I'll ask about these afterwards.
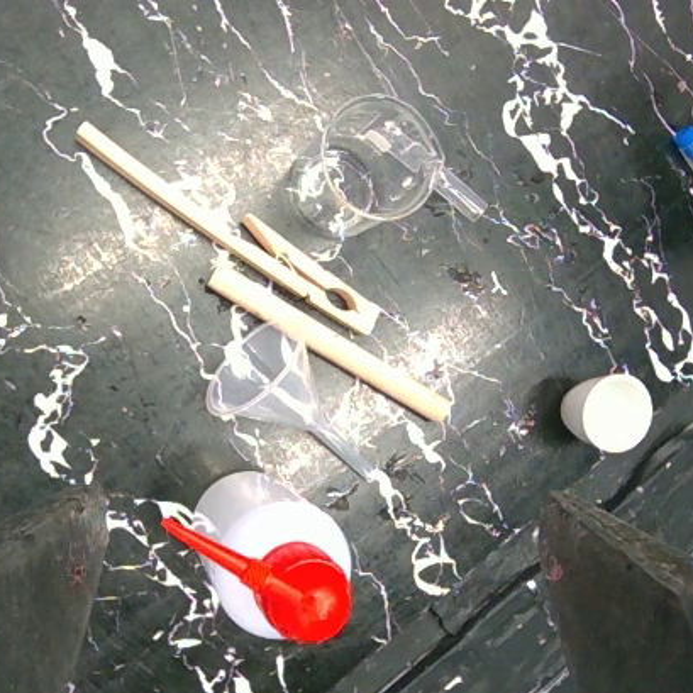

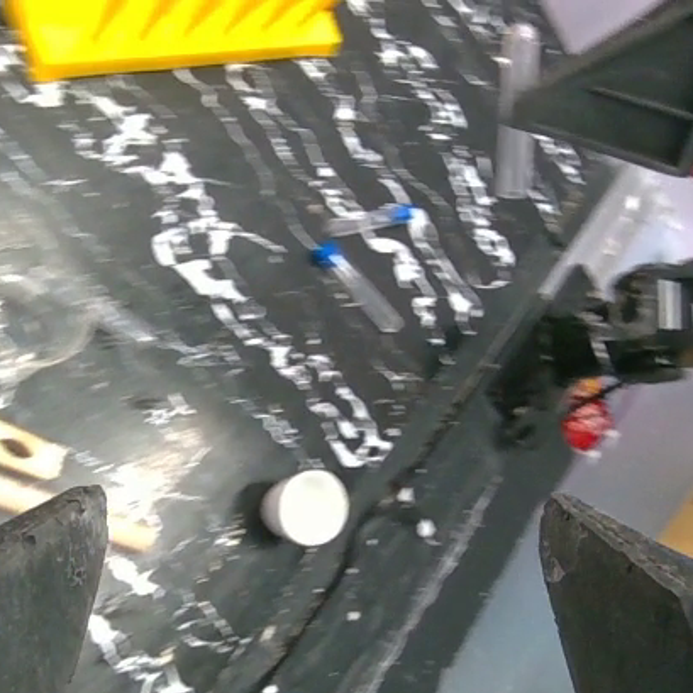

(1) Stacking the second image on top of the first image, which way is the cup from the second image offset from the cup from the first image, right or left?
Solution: Left
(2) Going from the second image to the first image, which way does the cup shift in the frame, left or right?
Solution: Right
